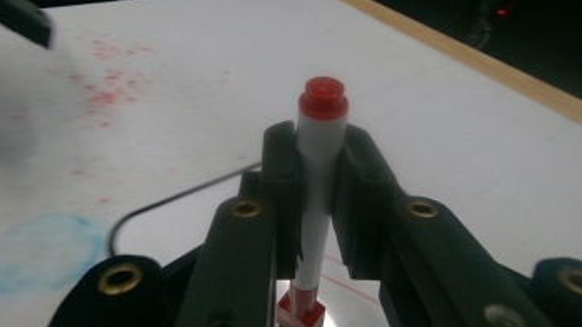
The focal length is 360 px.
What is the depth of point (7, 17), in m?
0.204
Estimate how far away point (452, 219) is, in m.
0.068
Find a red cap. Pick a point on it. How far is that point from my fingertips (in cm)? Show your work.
Where the fingertips would meet: pixel (311, 164), depth ≈ 11.2 cm
Red cap: pixel (321, 100), depth ≈ 8.1 cm
Ahead = object depth - fingertip depth = 8.1 - 11.2 = -3.1 cm
Right of the fingertips ≈ 0.0 cm
Down from the fingertips ≈ -1.6 cm
Total distance = sqrt(ahead^2 + right^2 + down^2) = sqrt((-3.1)^2 + 0.0^2 + (-1.6)^2) = 3.5 cm
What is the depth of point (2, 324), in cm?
14.7
